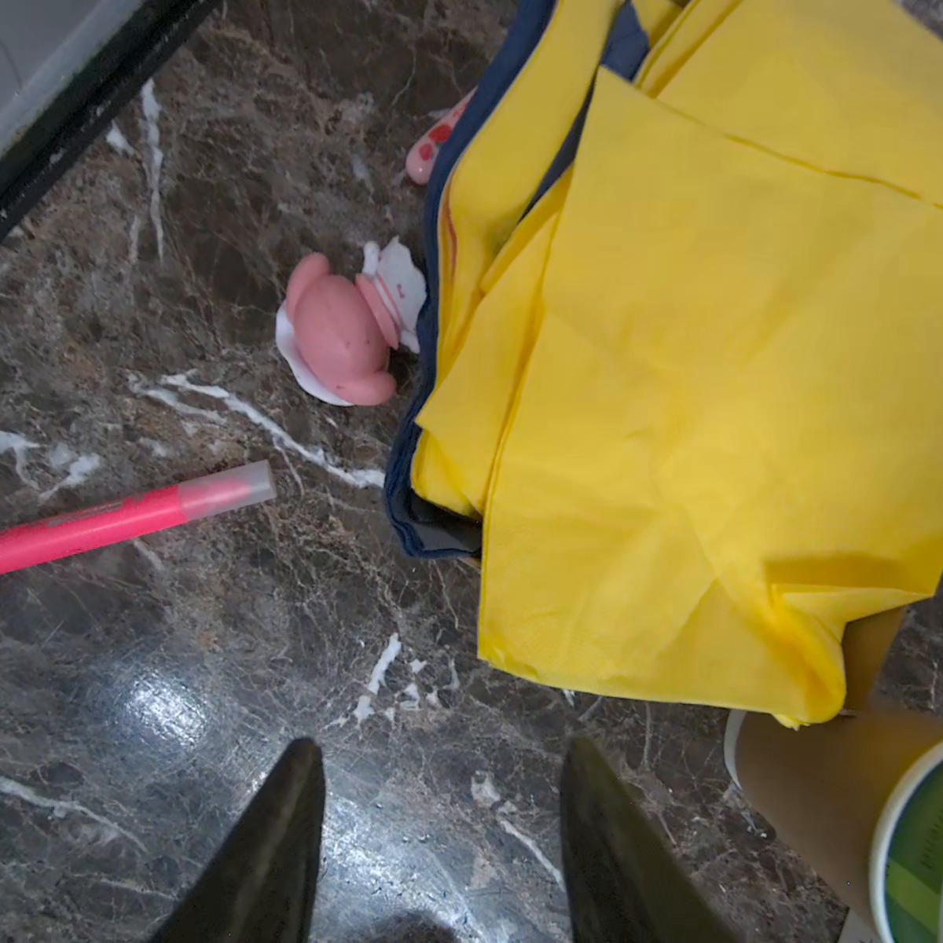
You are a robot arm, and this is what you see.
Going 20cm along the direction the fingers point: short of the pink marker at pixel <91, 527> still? no
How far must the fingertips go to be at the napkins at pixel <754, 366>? I'd put it at 18.7cm.
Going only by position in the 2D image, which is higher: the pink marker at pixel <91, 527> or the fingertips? In the 2D image, the pink marker at pixel <91, 527> appears higher than the fingertips.
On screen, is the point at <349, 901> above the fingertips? No.
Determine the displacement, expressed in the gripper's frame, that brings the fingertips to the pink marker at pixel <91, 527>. The gripper should go 13.6cm to the left, 2.3cm down and 11.2cm forward.
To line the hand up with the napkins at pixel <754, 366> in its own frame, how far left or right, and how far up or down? The in-plane displacement from the gripper axis to the napkins at pixel <754, 366> amounts to 12.2cm to the right and 2.9cm up.
